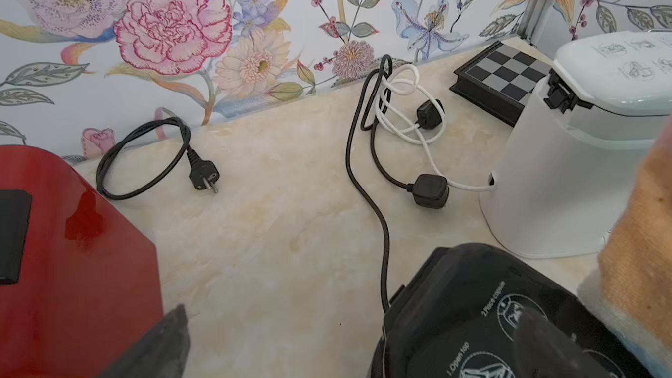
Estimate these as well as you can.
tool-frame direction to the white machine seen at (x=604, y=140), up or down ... down
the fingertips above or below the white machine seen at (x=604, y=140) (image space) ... below
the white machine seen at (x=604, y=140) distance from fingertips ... 30.2 centimeters
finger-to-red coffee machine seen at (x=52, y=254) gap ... 26.5 centimeters
